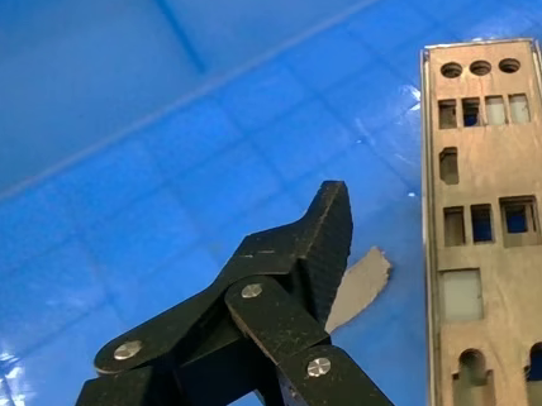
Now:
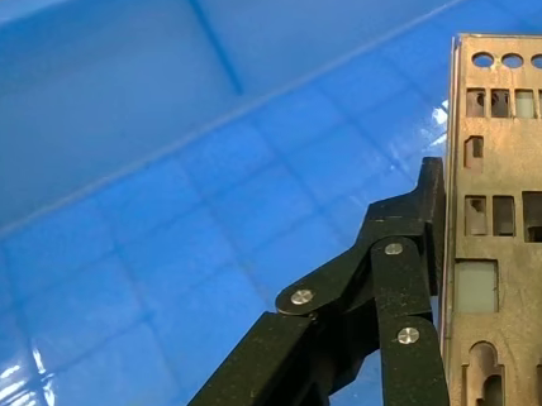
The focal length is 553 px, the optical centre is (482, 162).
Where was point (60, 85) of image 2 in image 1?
[8, 66]
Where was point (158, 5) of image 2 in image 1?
out of view
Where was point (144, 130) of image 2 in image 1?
[104, 112]
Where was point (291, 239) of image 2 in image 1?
[257, 217]
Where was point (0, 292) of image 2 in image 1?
out of view
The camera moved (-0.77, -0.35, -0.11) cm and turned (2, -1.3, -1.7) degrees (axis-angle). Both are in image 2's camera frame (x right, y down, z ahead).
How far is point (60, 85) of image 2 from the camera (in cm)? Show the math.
In image 1: (8, 66)
Lens distortion: too large to triangulate
Depth by eye ≈ 19.0 cm
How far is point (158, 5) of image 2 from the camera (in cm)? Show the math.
In image 1: out of view, so can't triangulate
Depth by eye ≈ 19.4 cm
